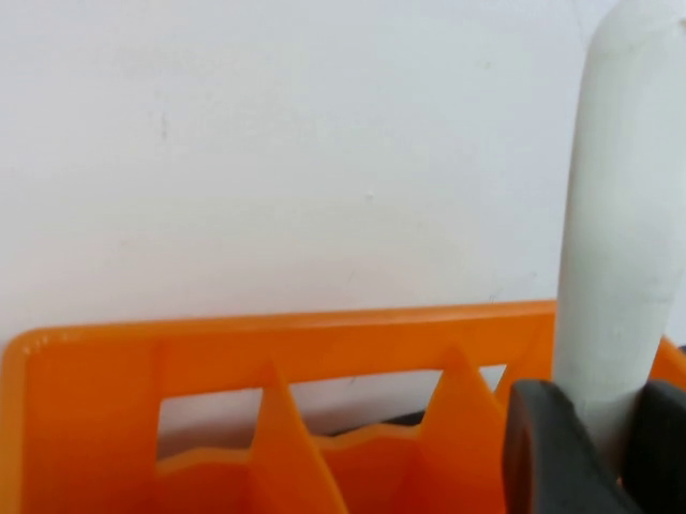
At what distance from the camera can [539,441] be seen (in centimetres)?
8.8

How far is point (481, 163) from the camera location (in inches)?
11.36

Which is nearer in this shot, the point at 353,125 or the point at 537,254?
the point at 353,125

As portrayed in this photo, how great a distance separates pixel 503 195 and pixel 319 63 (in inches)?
4.59

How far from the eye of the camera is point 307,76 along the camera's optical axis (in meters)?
0.236

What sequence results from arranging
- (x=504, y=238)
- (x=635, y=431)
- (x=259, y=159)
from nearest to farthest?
(x=635, y=431)
(x=259, y=159)
(x=504, y=238)

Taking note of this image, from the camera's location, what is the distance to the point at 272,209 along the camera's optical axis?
24.9 centimetres

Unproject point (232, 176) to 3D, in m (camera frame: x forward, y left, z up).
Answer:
(0.237, 0.039, 0.033)

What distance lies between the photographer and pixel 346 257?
27.7 cm

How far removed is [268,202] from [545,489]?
7.28 inches

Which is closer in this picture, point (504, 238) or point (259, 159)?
point (259, 159)

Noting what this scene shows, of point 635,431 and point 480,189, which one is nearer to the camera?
point 635,431

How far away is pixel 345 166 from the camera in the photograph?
0.254m

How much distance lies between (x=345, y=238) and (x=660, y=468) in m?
0.182

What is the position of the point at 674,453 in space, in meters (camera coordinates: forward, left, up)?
(0.097, -0.050, -0.028)

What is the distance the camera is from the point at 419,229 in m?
0.290

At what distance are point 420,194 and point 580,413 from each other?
17.9 centimetres

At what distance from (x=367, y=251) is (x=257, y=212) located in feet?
0.185

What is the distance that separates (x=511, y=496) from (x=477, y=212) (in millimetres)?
208

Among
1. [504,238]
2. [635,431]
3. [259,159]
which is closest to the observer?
[635,431]

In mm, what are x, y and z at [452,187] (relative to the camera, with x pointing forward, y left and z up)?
(287, -50, 35)

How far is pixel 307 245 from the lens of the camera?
10.38 inches

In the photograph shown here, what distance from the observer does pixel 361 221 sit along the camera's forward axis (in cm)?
27.1
